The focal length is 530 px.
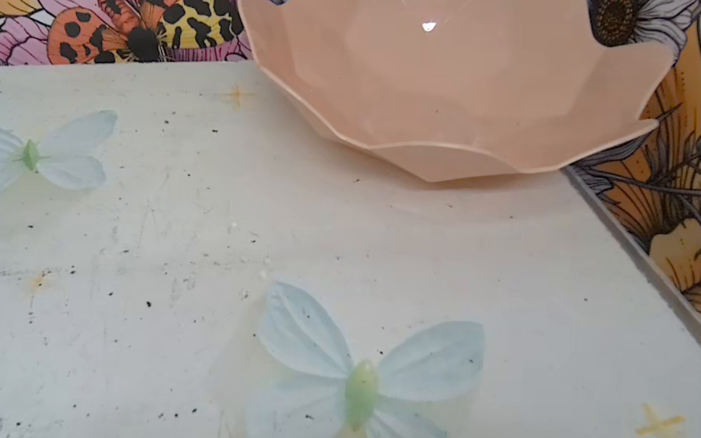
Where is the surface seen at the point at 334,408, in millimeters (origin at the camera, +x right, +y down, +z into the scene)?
(-8, 73, 215)

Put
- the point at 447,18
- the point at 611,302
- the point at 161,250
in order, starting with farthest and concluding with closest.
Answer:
the point at 447,18 > the point at 611,302 > the point at 161,250

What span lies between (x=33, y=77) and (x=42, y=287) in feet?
0.666

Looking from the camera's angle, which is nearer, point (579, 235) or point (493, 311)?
point (493, 311)

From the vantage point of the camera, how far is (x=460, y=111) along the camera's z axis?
0.392m

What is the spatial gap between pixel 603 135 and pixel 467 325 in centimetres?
11.9

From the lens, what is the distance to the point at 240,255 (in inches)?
10.58

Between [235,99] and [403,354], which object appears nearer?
[403,354]

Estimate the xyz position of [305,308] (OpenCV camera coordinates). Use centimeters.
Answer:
(-2.3, 4.1, 25.0)

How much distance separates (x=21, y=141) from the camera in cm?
31.1

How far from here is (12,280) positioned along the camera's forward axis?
0.771ft

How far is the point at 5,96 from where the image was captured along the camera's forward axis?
344mm

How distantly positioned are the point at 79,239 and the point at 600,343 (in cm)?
26.1

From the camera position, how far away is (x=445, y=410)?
0.223m

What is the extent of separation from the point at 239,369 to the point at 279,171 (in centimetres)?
13.6

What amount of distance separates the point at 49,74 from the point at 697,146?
43.5 cm

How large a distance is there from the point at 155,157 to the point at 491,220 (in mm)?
205

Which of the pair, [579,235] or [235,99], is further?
[235,99]

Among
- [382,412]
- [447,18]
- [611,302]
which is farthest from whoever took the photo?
[447,18]

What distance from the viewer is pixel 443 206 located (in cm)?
32.0

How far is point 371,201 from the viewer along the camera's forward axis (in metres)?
0.315

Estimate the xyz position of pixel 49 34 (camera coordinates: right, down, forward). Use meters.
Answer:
(-0.234, -0.133, 0.387)

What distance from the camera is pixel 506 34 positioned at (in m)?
0.415
